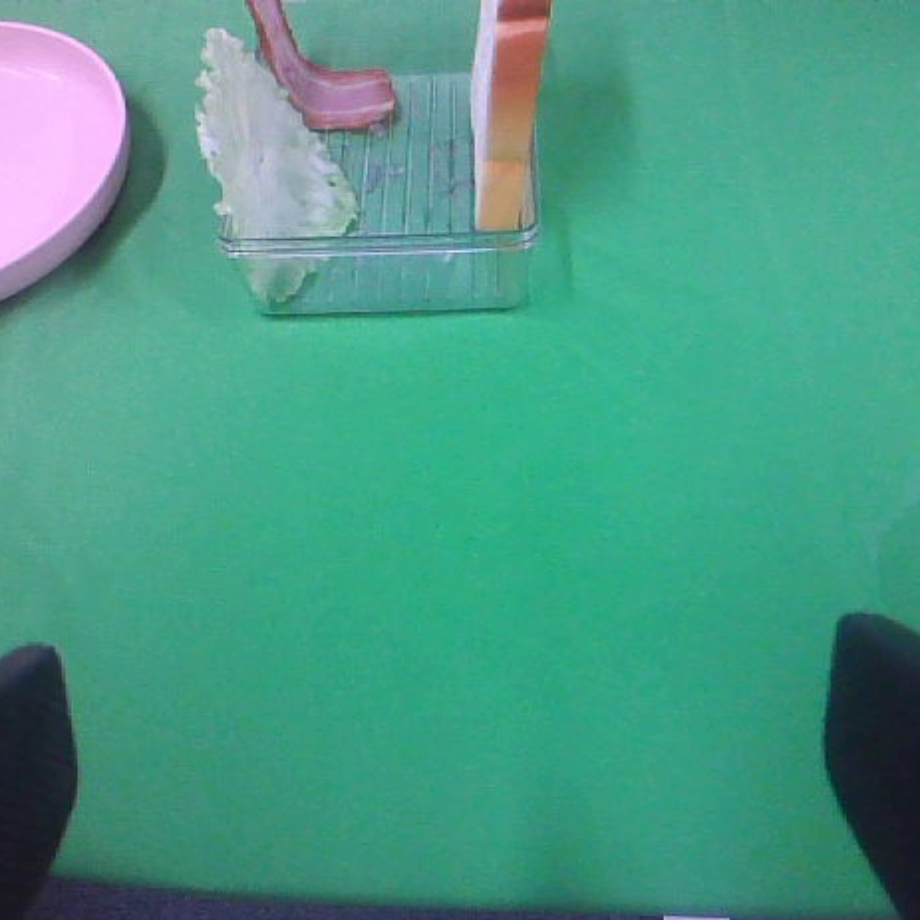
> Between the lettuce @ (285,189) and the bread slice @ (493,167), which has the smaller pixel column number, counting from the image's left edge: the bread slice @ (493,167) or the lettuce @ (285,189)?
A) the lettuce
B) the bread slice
A
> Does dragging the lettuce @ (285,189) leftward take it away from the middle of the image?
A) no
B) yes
B
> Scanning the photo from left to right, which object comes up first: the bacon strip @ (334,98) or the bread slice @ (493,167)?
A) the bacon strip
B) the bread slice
A
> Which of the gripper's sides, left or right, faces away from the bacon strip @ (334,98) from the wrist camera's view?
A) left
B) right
B
